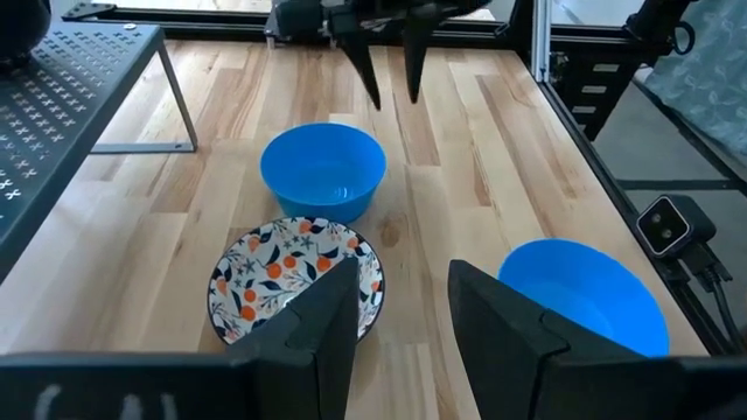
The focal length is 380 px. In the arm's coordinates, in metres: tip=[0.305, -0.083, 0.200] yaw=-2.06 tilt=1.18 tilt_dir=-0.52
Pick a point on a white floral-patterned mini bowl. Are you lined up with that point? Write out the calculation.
White floral-patterned mini bowl: at (288, 251)
Spot straight below the gripper: below the image
Error right in the image ~ -0.070 m
Error up in the image ~ 0.140 m
Image right, in the arm's axes = (cos(yaw), sin(yaw)) = (cos(-2.06), sin(-2.06)) = (-0.470, -0.883)
Image up, in the arm's axes = (-sin(yaw), cos(yaw)) = (0.883, -0.470)
Move = error right * image right + error up * image up = -0.070 * (-0.470, -0.883) + 0.140 * (0.883, -0.470) = (0.157, -0.004) m
Target = tip + move = (0.305, -0.083) + (0.157, -0.004) = (0.462, -0.087) m
Length of the move = sqrt(0.157**2 + (-0.004)**2) = 0.157 m
Lined up (within 0.02 m)? 0.157 >= 0.02, so no
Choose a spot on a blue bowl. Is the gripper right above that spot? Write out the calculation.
Blue bowl: at (556, 270)
Spot straight below the gripper: below the image
Error right in the image ~ 0.157 m
Error up in the image ~ 0.140 m
Image right, in the arm's axes = (cos(yaw), sin(yaw)) = (cos(-2.06), sin(-2.06)) = (-0.470, -0.883)
Image up, in the arm's axes = (-sin(yaw), cos(yaw)) = (0.883, -0.470)
Move = error right * image right + error up * image up = 0.157 * (-0.470, -0.883) + 0.140 * (0.883, -0.470) = (0.050, -0.204) m
Target = tip + move = (0.305, -0.083) + (0.050, -0.204) = (0.355, -0.287) m
Length of the move = sqrt(0.050**2 + (-0.204)**2) = 0.210 m
Lined up (within 0.02 m)? 0.210 >= 0.02, so no
